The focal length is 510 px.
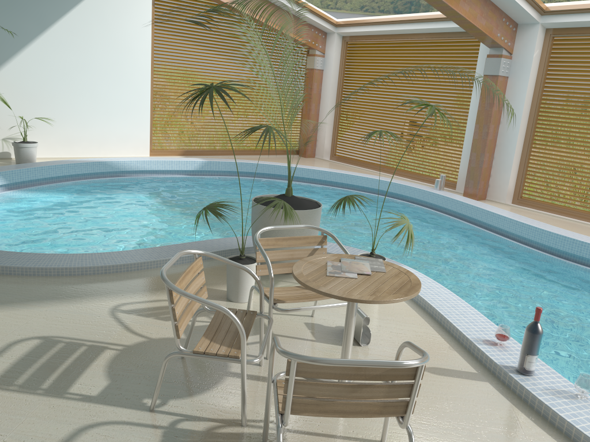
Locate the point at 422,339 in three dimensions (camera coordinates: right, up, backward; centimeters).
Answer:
(92, -86, -369)

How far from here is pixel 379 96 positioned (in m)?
11.9

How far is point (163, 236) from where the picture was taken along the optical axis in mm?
6422

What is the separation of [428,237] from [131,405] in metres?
5.62

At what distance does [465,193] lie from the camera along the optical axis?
371 inches

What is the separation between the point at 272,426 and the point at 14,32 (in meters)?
8.92

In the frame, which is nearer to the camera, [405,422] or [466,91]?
[405,422]

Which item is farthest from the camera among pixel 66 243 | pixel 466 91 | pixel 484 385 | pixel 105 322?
pixel 466 91

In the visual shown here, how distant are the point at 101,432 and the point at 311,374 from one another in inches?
46.7

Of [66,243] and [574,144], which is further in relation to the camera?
[574,144]

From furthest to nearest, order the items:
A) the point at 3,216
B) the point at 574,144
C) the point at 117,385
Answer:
the point at 574,144 → the point at 3,216 → the point at 117,385

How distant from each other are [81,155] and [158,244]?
4.94 metres

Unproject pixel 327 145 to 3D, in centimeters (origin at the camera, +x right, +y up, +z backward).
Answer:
(82, 192, -1292)

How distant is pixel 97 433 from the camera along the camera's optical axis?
2.44 meters

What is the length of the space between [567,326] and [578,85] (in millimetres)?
5346

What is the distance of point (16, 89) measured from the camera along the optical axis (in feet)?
29.7

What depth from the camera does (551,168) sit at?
15.3 meters

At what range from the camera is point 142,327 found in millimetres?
3506

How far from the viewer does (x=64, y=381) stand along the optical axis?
2.82 m

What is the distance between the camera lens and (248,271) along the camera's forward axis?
3.01 meters

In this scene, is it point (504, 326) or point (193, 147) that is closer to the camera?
point (504, 326)

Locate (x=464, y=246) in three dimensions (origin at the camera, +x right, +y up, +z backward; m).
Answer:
(2.39, -0.35, -7.19)

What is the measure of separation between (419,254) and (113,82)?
22.8ft
